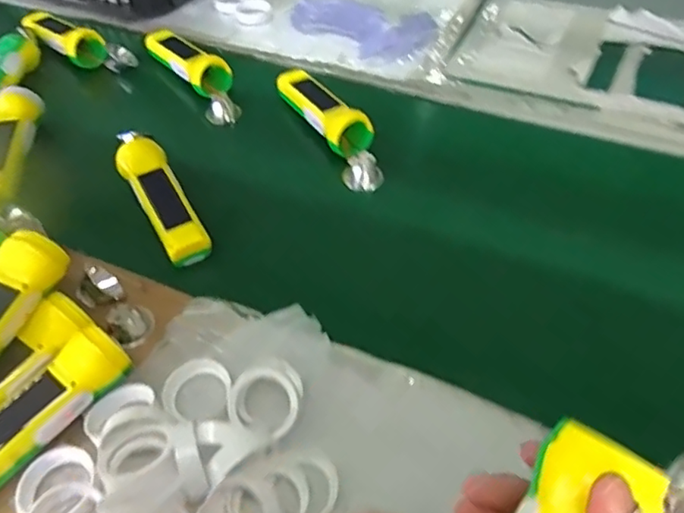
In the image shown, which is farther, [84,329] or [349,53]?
[349,53]

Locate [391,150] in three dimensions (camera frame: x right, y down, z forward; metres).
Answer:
(0.068, -0.146, 0.800)

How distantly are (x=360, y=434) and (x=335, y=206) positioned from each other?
26.8 cm

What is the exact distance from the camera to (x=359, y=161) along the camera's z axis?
2.117 feet

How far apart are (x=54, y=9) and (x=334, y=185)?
65.1 centimetres

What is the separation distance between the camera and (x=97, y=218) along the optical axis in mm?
1023

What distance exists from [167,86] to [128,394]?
20.12 inches

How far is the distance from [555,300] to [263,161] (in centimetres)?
35.5

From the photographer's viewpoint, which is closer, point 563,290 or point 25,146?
point 563,290

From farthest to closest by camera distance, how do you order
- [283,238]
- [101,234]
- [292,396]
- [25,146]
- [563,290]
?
[101,234]
[25,146]
[283,238]
[563,290]
[292,396]

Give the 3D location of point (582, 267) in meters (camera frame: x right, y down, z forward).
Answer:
(0.223, 0.010, 0.538)

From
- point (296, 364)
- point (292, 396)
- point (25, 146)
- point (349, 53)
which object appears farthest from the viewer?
point (349, 53)

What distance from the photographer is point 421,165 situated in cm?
79.6

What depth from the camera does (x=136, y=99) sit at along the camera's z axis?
33.56 inches

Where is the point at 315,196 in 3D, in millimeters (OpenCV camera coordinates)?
(-30, -67, 644)

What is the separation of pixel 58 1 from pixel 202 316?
73.2 cm

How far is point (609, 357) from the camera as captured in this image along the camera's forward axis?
1.683 feet

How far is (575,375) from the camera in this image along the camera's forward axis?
20.41 inches

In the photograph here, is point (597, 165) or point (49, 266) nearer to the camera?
point (49, 266)

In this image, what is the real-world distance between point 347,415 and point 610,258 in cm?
28.8

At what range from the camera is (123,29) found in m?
0.965

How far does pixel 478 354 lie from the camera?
534 mm

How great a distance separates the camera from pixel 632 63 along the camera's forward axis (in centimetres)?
79.4
